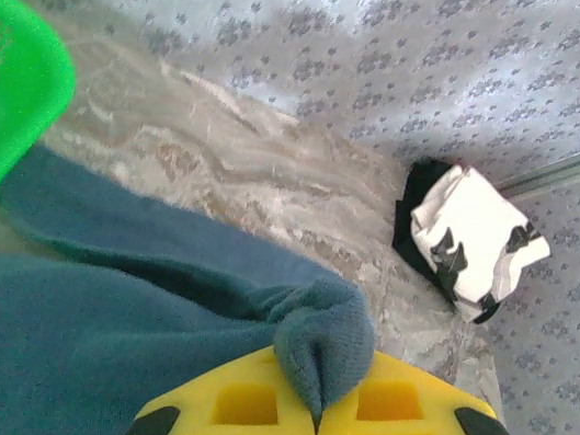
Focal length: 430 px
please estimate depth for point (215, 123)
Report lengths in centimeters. 57.3 cm
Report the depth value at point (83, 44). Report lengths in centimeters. 48.7 cm
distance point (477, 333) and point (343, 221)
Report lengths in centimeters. 38.5 cm
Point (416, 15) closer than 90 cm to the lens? yes
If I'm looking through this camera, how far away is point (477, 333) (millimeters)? 824 mm
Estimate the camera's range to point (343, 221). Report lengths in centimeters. 67.5 cm
